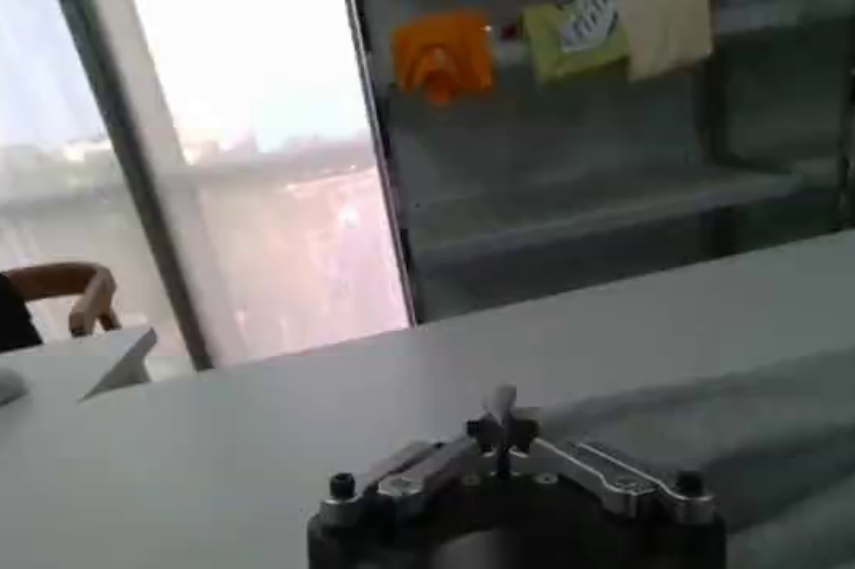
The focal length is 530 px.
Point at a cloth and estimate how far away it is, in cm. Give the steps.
Location: (439, 45)
Edge pixels: (394, 65), (490, 52)
Span in pixels = √((490 - 394)² + (65 - 52)²) = 97 px
Actual span ≈ 18.3 cm
Distance = focal length × actual span / span in pixels = 530 × 18.3 / 97 = 100.0 cm
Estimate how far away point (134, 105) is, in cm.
144.9
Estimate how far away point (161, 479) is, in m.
0.366
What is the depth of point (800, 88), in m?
1.454
